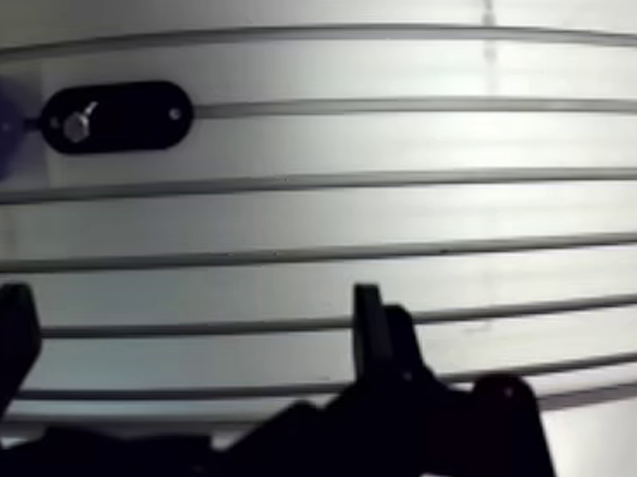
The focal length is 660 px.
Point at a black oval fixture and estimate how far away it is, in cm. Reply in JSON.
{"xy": [133, 115], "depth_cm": 41.4}
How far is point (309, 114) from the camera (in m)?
0.43
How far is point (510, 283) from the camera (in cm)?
46.4
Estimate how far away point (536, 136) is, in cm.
44.5
